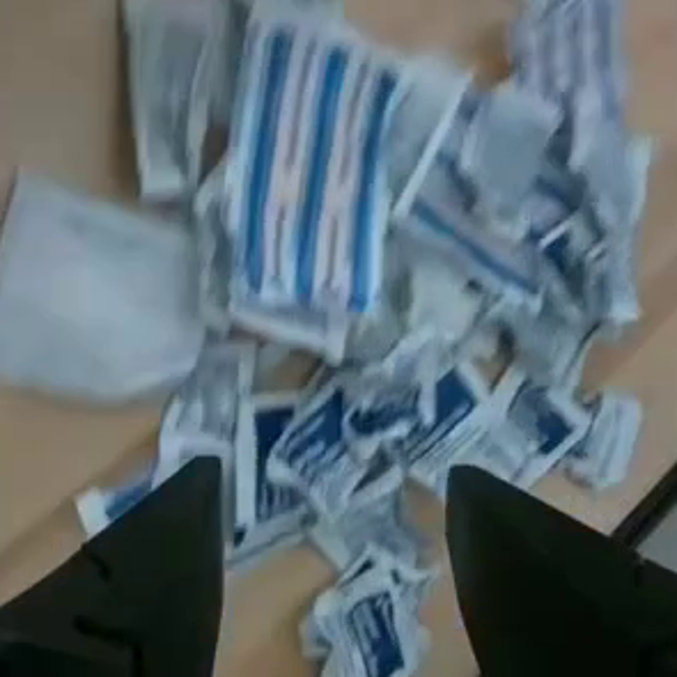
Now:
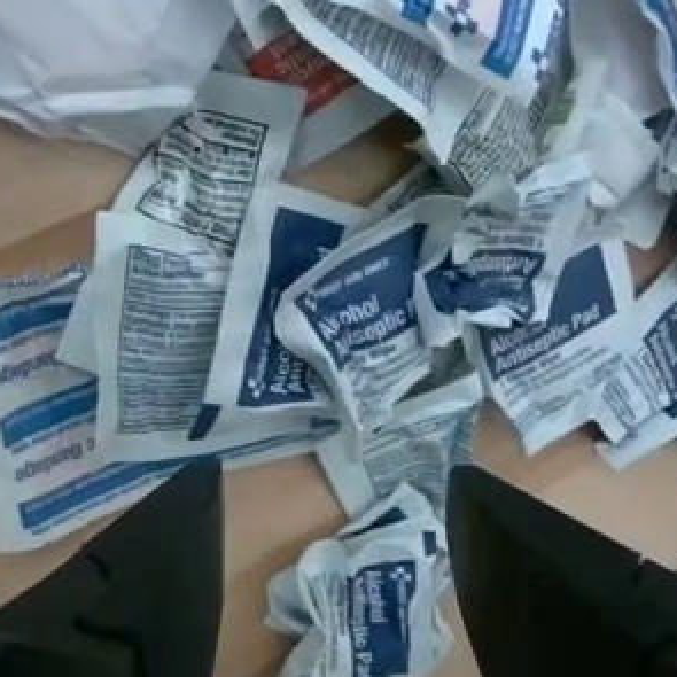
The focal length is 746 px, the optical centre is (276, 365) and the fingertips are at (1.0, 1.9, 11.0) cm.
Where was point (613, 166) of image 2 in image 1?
[452, 319]
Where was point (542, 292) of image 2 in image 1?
[426, 406]
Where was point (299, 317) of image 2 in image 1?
[279, 465]
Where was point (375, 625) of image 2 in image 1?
[374, 639]
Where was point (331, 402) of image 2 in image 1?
[309, 506]
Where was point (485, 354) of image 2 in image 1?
[398, 453]
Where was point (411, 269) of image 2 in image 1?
[339, 418]
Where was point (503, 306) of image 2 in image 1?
[402, 422]
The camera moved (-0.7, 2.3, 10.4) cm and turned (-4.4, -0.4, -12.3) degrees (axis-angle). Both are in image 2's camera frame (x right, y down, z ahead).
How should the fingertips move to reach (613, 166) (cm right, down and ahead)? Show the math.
Same point in image 1: (452, 319)
Lens distortion: small
Corrected for the turn = (452, 319) rotated by (4.4, 0.4, 12.3) degrees = (470, 301)
Parallax in x = 470 - 613 = -143 px
Pixels from centre = 470 - 276 = 194 px
Depth = (focal length * move right - pixels from centre * move ahead) / parallax = (746 * (-0.7) - 194 * 10.4) / (-143) = (-522.2 - 2017.6) / (-143) = -2539.8 / (-143) = 17.8 cm
Right of the camera = (x - centre x) * depth / focal length = (613 - 276) * 17.8 / 746 = 8.0 cm
Down from the camera = (y - centre y) * depth / focal length = (166 - 365) * 17.8 / 746 = -4.7 cm
From the fingertips = (right, down, depth) - fingertips = (8.0, -4.7, 17.8) - (1.0, 1.9, 11.0) = (7.0, -6.6, 6.8) cm
Would closing now pinch that exact spot? no
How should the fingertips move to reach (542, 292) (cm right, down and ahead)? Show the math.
Same point in image 1: (426, 406)
Lens distortion: small
Corrected for the turn = (426, 406) rotated by (4.4, 0.4, 12.3) degrees = (425, 381)
Parallax in x = 425 - 542 = -117 px
Pixels from centre = 425 - 276 = 149 px
Depth = (focal length * move right - pixels from centre * move ahead) / parallax = (746 * (-0.7) - 149 * 10.4) / (-117) = (-522.2 - 1549.6) / (-117) = -2071.8 / (-117) = 17.7 cm
Right of the camera = (x - centre x) * depth / focal length = (542 - 276) * 17.7 / 746 = 6.3 cm
Down from the camera = (y - centre y) * depth / focal length = (292 - 365) * 17.7 / 746 = -1.7 cm
From the fingertips = (right, down, depth) - fingertips = (6.3, -1.7, 17.7) - (1.0, 1.9, 11.0) = (5.3, -3.6, 6.7) cm
Would closing now pinch that exact spot? no
